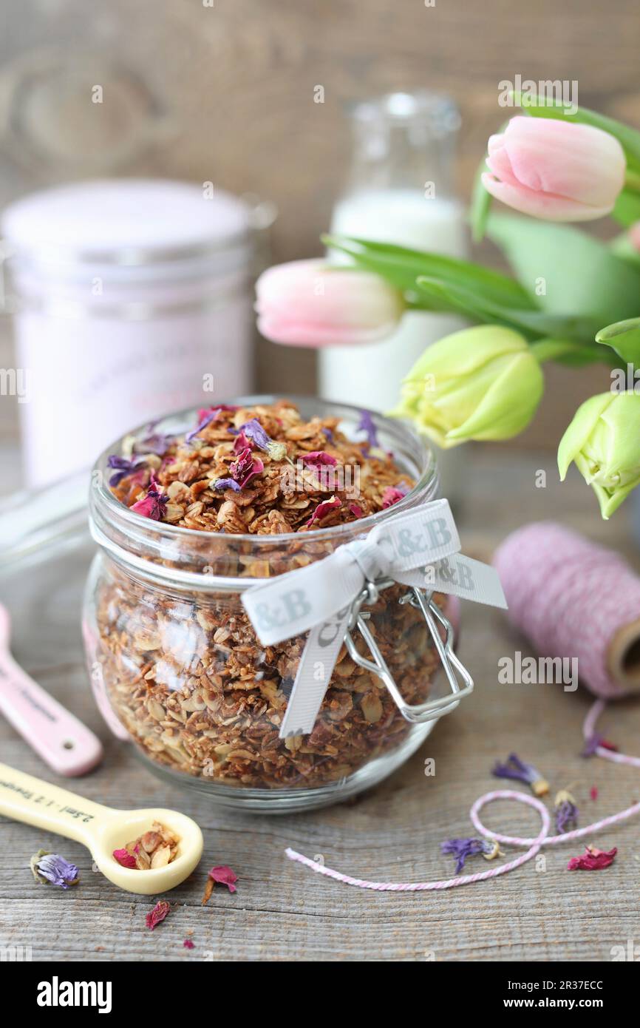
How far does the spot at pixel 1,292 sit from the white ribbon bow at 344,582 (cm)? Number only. 29.0
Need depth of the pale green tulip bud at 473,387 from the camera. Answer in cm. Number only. 52.0
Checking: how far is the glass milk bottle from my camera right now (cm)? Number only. 64.1
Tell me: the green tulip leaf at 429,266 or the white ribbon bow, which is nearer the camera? white ribbon bow
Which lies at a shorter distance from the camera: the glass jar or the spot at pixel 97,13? glass jar
